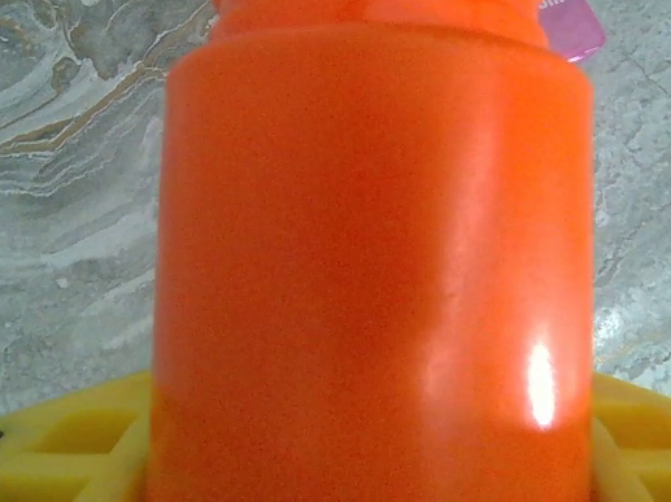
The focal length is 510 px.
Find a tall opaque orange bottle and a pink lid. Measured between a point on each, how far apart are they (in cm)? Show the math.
Tall opaque orange bottle: pixel (373, 217), depth ≈ 5.0 cm
Pink lid: pixel (567, 3), depth ≈ 14.4 cm
Gap in the image plane ≈ 8.2 cm
Depth gap = 14.4 - 5.0 = 9.4 cm
Total distance = √(gap in the image plane² + depth gap²) = √(8.2² + 9.4²) = 12.5 cm
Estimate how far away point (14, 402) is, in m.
0.117
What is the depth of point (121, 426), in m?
0.069
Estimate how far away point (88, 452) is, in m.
0.069
